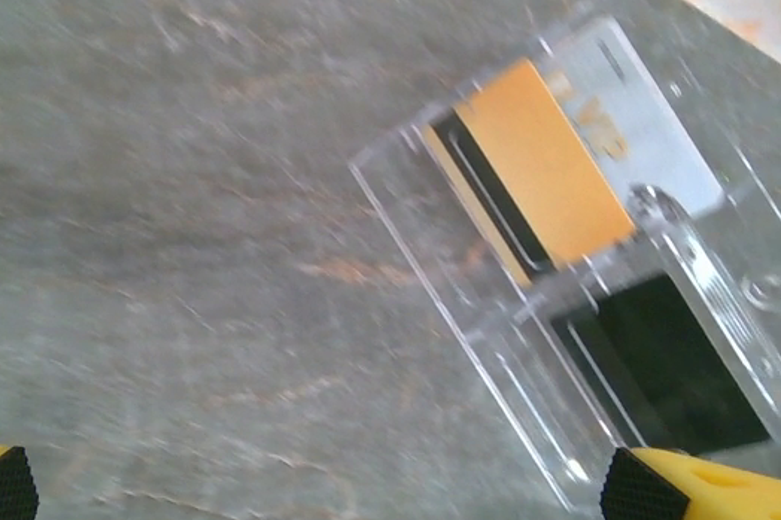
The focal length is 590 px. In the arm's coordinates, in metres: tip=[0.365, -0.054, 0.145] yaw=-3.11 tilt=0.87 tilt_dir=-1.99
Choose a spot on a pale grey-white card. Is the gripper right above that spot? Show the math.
Pale grey-white card: pixel (638, 122)
Going straight down, the gripper lands at: (151, 458)
Offset right in the image ≈ 0.168 m
Offset up in the image ≈ 0.127 m
Image right, in the arm's axes = (cos(yaw), sin(yaw)) = (cos(-3.11), sin(-3.11)) = (-1.000, -0.032)
Image up, in the arm's axes = (-sin(yaw), cos(yaw)) = (0.032, -1.000)
Move = offset right · image right + offset up · image up = 0.168 · (-1.000, -0.032) + 0.127 · (0.032, -1.000) = (-0.164, -0.132) m
New position = tip + move = (0.365, -0.054) + (-0.164, -0.132) = (0.201, -0.186) m
Distance to move = √((-0.164)² + (-0.132)²) = 0.211 m
Lined up (within 0.02 m)? 0.211 ≥ 0.02, so no
